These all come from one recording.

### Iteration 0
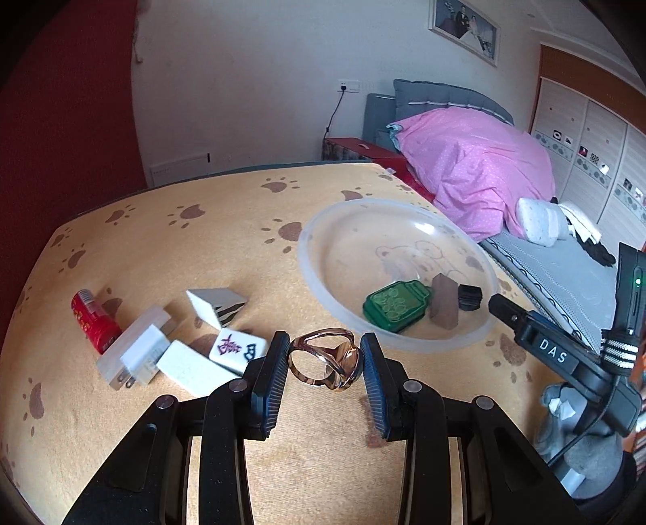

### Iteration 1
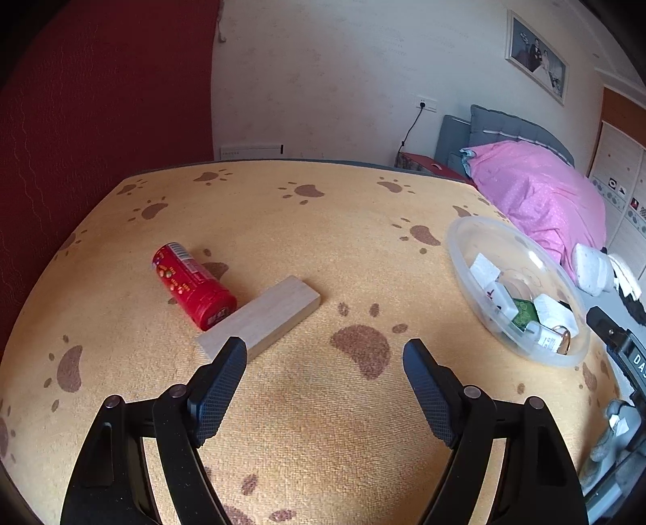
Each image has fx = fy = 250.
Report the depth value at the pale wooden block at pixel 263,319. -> 16.0 cm
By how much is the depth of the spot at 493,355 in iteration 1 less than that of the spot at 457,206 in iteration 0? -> 89.6 cm
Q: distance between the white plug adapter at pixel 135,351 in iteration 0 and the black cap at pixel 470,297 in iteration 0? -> 30.8 cm
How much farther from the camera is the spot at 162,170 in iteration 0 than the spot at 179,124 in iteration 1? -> 53.9 cm
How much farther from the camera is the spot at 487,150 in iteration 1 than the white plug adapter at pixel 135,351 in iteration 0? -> 108.2 cm
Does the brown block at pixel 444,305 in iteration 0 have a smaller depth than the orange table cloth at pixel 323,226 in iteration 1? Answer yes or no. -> yes
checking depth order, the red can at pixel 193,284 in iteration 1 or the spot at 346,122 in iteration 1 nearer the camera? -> the red can at pixel 193,284 in iteration 1
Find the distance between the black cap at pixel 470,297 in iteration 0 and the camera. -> 22.5 cm
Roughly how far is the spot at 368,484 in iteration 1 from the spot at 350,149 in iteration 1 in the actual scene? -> 167.6 cm
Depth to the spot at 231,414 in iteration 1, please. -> 12.4 cm
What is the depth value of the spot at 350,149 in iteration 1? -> 148.4 cm
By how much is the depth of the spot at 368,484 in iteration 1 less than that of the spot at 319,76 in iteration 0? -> 112.3 cm
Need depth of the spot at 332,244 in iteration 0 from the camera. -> 29.5 cm
